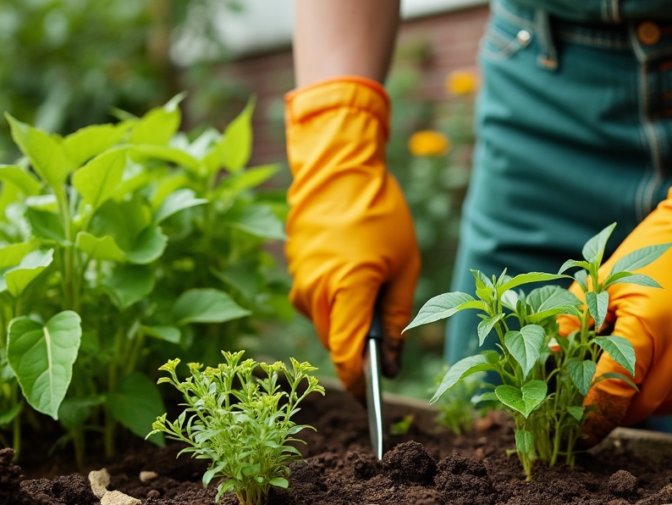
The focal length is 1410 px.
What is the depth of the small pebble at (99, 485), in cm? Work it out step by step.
Edges: (99, 469), (99, 499)
Physical span ≈ 2.0 cm
Span in pixels = 499 − 469 = 30 px
Depth = focal length × physical span / span in pixels = 1410 × 2.0 / 30 = 94.0 cm
